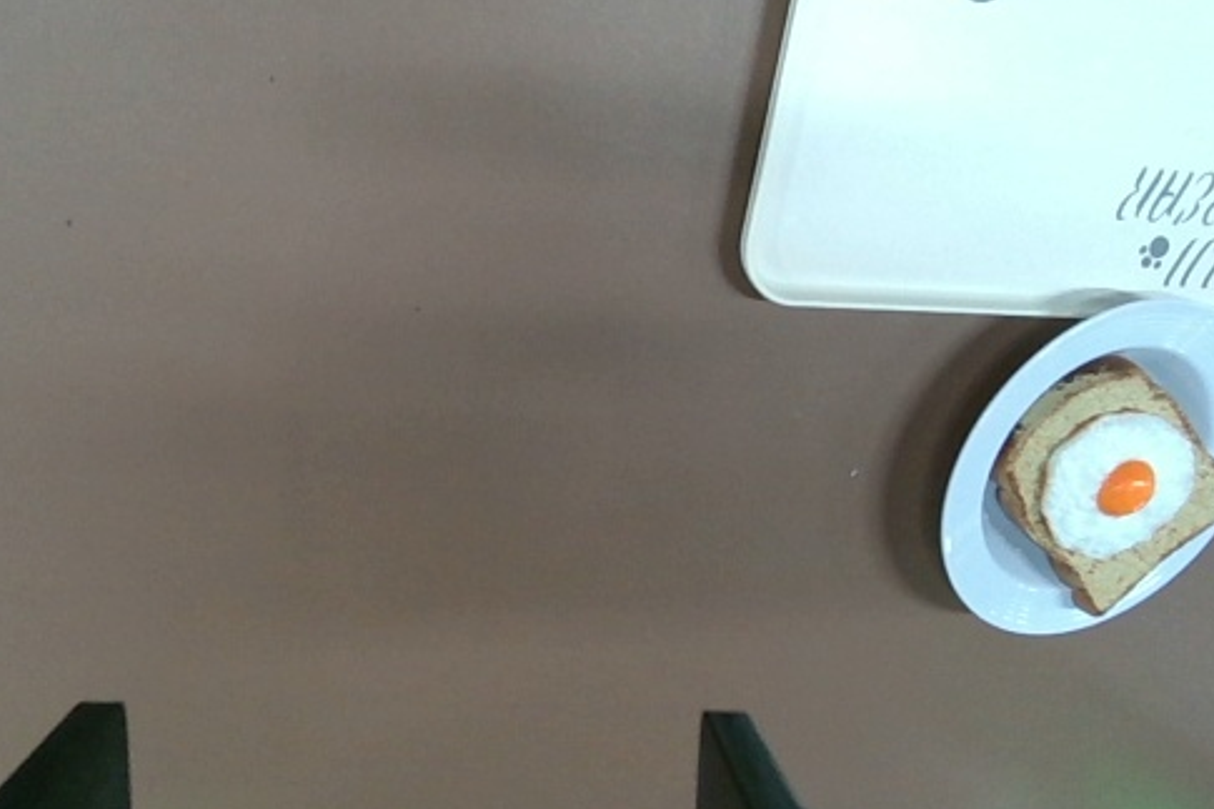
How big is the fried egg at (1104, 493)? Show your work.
Actual size ~ 9.0 cm
Endpoints: (1058, 540), (1173, 425)
Apparent size = sqrt((1173 - 1058)**2 + (540 - 425)**2) = 163 px
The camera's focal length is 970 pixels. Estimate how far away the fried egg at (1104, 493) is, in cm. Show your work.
Depth = focal length * actual size / apparent size = 970 * 9.0 / 163 = 53.6 cm
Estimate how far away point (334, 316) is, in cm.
45.3
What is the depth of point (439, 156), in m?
0.44
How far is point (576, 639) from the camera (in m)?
0.56
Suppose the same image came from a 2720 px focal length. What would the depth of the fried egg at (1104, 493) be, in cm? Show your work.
Depth = focal length * actual size / apparent size = 2720 * 9.0 / 163 = 150.2 cm
